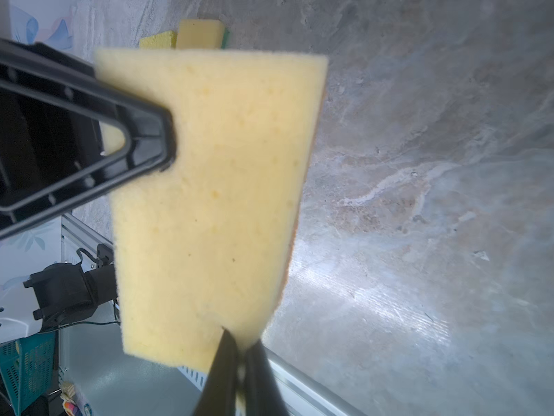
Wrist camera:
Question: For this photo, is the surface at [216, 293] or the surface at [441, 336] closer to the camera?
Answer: surface at [216, 293]

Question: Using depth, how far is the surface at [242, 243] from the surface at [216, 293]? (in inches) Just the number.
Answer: 0.9

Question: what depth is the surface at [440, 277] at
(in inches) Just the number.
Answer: 8.7

